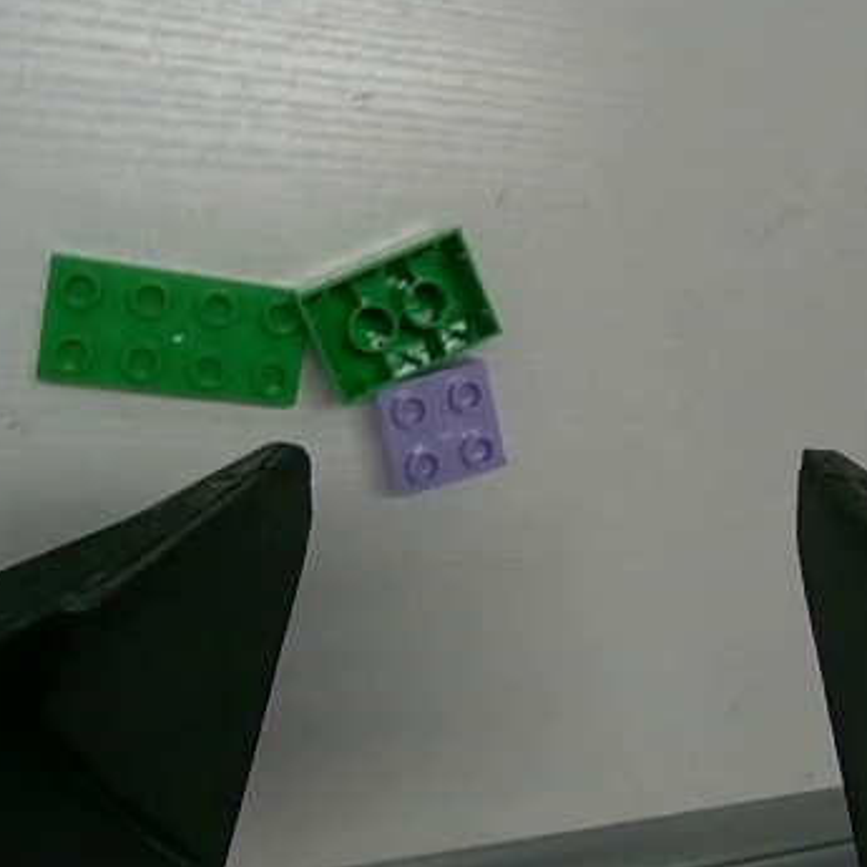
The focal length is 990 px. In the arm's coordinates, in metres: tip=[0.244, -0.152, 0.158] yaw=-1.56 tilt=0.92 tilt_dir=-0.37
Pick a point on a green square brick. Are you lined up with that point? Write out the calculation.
Green square brick: pixel (398, 312)
Where the gripper would land if it went straight down: (362, 397)
Gap right in the image: about 0.010 m
Gap up in the image: about 0.023 m
Image right, in the arm's axes = (cos(yaw), sin(yaw)) = (cos(-1.56), sin(-1.56)) = (0.011, -1.000)
Image up, in the arm's axes = (-sin(yaw), cos(yaw)) = (1.000, 0.011)
Move = gap right * image right + gap up * image up = 0.010 * (0.011, -1.000) + 0.023 * (1.000, 0.011) = (0.023, -0.010) m
Goal = tip + move = (0.244, -0.152) + (0.023, -0.010) = (0.267, -0.162) m
Distance to move = sqrt(0.023^2 + (-0.010)^2) = 0.025 m
Lined up (within 0.02 m)? 0.025 >= 0.02, so no
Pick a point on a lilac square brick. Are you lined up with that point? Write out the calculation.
Lilac square brick: pixel (441, 430)
Where the gripper would land if it went straight down: (362, 397)
Gap right in the image: about 0.021 m
Gap up in the image: about -0.010 m
Image right, in the arm's axes = (cos(yaw), sin(yaw)) = (cos(-1.56), sin(-1.56)) = (0.011, -1.000)
Image up, in the arm's axes = (-sin(yaw), cos(yaw)) = (1.000, 0.011)
Move = gap right * image right + gap up * image up = 0.021 * (0.011, -1.000) + (-0.010) * (1.000, 0.011) = (-0.010, -0.021) m
Goal = tip + move = (0.244, -0.152) + (-0.010, -0.021) = (0.234, -0.173) m
Distance to move = sqrt((-0.010)^2 + (-0.021)^2) = 0.023 m
Lined up (within 0.02 m)? 0.023 >= 0.02, so no
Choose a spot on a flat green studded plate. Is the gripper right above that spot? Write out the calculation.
Flat green studded plate: pixel (172, 327)
Where the gripper would land if it went straight down: (362, 397)
Gap right in the image: about -0.047 m
Gap up in the image: about 0.019 m
Image right, in the arm's axes = (cos(yaw), sin(yaw)) = (cos(-1.56), sin(-1.56)) = (0.011, -1.000)
Image up, in the arm's axes = (-sin(yaw), cos(yaw)) = (1.000, 0.011)
Move = gap right * image right + gap up * image up = -0.047 * (0.011, -1.000) + 0.019 * (1.000, 0.011) = (0.018, 0.047) m
Goal = tip + move = (0.244, -0.152) + (0.018, 0.047) = (0.262, -0.105) m
Distance to move = sqrt(0.018^2 + 0.047^2) = 0.050 m
Lined up (within 0.02 m)? 0.050 >= 0.02, so no
